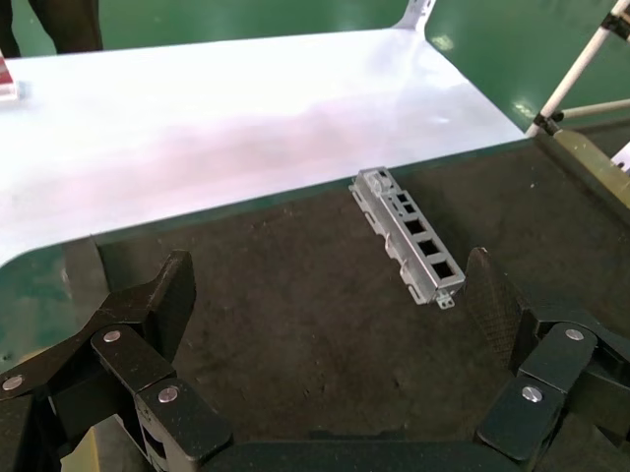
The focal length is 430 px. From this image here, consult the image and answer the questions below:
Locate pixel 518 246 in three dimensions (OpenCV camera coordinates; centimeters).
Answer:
(17.6, 0.9, 37.5)

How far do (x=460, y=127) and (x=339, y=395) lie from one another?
1.678ft

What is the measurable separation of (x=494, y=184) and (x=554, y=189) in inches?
2.55

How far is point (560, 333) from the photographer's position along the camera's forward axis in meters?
0.10

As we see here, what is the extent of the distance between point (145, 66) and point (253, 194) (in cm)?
24.7

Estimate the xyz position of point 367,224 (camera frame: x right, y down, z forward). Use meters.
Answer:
(0.043, -0.009, 0.359)

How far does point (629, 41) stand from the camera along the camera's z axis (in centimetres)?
94.7

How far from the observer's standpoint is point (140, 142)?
1.596 feet

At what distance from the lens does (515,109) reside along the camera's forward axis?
183.5cm

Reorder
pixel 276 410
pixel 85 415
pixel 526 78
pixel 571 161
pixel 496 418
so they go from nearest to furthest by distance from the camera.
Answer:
pixel 496 418
pixel 85 415
pixel 276 410
pixel 571 161
pixel 526 78

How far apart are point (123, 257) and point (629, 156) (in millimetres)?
583

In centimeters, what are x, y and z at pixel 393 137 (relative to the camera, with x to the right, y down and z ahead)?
(10.9, -13.9, 60.5)

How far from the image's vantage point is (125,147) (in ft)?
1.56

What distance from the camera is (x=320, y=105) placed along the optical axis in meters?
0.61

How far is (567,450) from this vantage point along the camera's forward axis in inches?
10.87

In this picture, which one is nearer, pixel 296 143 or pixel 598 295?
pixel 598 295

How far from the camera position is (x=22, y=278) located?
0.902 ft

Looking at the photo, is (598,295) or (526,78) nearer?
(598,295)

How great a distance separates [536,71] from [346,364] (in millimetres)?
2051

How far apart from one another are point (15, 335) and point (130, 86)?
374 mm

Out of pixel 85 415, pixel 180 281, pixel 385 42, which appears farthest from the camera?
pixel 385 42

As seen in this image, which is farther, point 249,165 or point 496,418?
point 249,165

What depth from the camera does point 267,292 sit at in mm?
305
